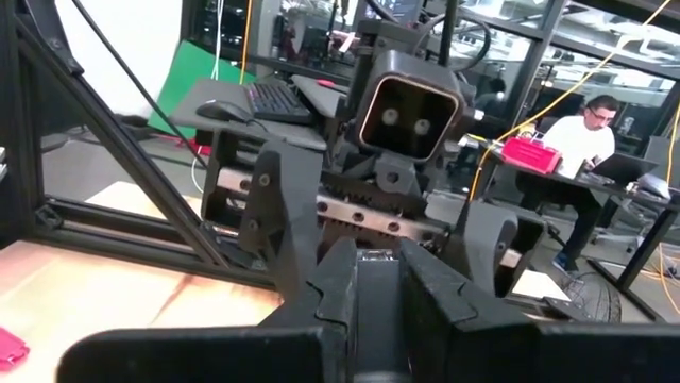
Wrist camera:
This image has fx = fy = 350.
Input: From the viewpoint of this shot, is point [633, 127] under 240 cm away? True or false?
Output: False
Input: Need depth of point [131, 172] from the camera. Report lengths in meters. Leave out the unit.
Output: 0.35
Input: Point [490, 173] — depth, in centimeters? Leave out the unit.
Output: 229
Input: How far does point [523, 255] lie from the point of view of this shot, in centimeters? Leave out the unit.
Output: 18
